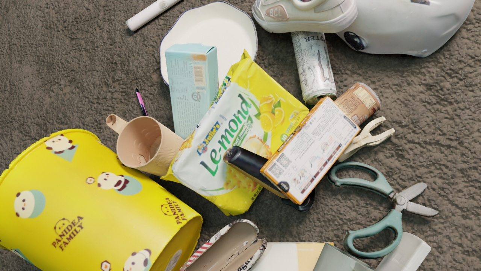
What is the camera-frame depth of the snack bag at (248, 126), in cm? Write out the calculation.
Opposite edges: (275, 80), (204, 197)
True size across the line of sight ≈ 22.9 cm
Apparent size = √((275 - 204)² + (197 - 80)²) = 137 px
Focal length ≈ 340 px
Depth = focal length × true size / apparent size = 340 × 22.9 / 137 = 56.8 cm
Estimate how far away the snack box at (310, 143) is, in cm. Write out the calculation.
Opposite edges: (345, 113), (279, 190)
True size across the line of sight ≈ 15.2 cm
Apparent size = √((345 - 279)² + (190 - 113)²) = 101 px
Depth = focal length × true size / apparent size = 340 × 15.2 / 101 = 51.2 cm
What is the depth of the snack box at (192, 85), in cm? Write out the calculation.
Opposite edges: (179, 44), (184, 138)
True size across the line of sight ≈ 16.7 cm
Apparent size = √((184 - 179)² + (138 - 44)²) = 94 px
Depth = focal length × true size / apparent size = 340 × 16.7 / 94 = 60.4 cm
